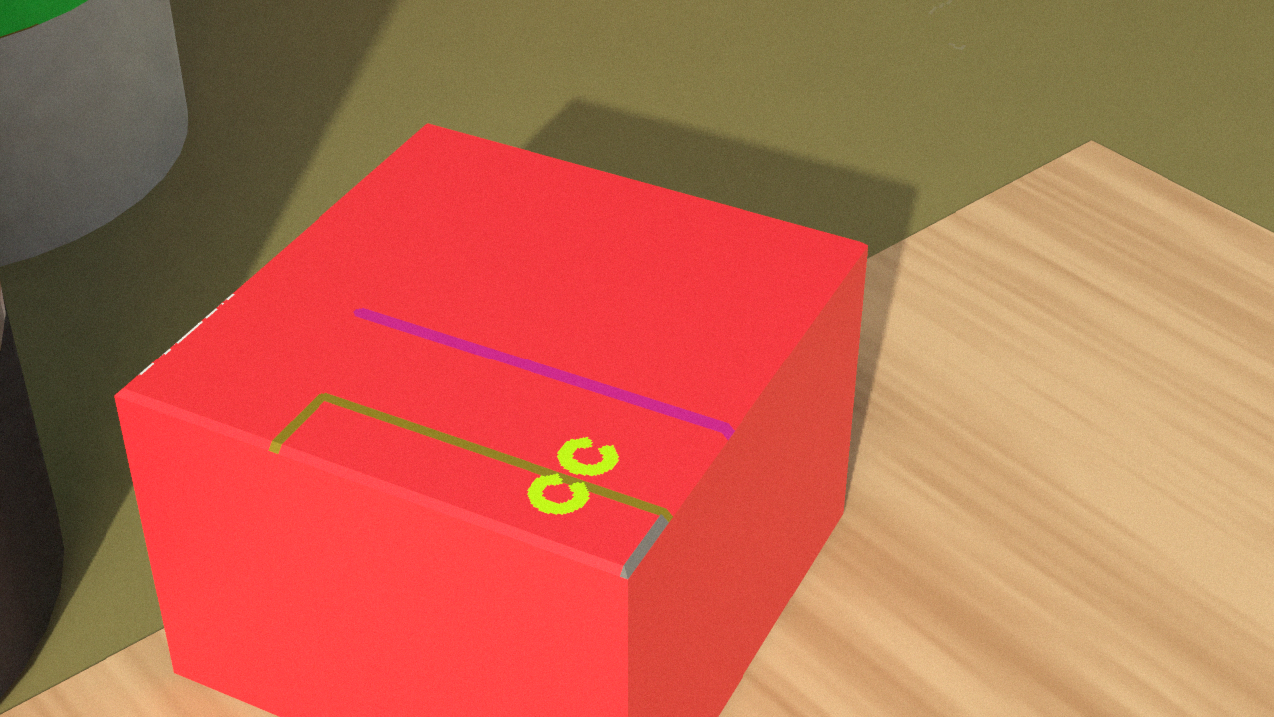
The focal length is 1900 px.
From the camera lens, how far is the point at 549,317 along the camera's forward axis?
8.81 inches

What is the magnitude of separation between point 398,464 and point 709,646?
0.045 m

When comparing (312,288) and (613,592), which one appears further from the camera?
(312,288)

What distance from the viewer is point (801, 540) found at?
248 millimetres

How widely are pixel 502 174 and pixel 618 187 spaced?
1.6cm

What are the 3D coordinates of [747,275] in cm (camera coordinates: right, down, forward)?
(1.3, -1.0, 23.0)

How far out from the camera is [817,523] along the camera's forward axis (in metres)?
0.253

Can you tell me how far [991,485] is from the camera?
0.271m

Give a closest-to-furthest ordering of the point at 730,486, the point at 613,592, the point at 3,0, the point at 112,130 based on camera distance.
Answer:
the point at 613,592 → the point at 730,486 → the point at 3,0 → the point at 112,130

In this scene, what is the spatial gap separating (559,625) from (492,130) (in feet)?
0.549

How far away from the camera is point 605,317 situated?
0.734 ft

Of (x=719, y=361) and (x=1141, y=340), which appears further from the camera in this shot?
(x=1141, y=340)

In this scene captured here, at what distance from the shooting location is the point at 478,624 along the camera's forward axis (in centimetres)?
20.6

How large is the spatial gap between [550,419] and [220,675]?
0.197ft

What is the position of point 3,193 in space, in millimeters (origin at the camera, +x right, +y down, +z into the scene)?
(-103, -27, 309)

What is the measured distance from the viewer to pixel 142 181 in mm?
331

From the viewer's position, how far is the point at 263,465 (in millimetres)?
208

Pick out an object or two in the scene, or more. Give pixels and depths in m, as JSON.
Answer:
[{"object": "box", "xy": [500, 446], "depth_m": 0.205}]
